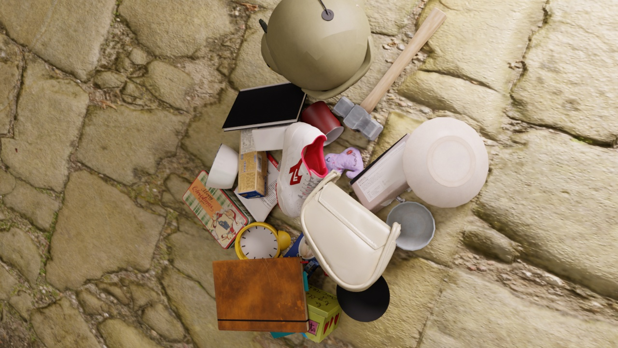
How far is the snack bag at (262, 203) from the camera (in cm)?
113.5
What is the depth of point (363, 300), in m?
0.980
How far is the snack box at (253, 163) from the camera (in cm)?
111.4
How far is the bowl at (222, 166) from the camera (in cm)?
113.4
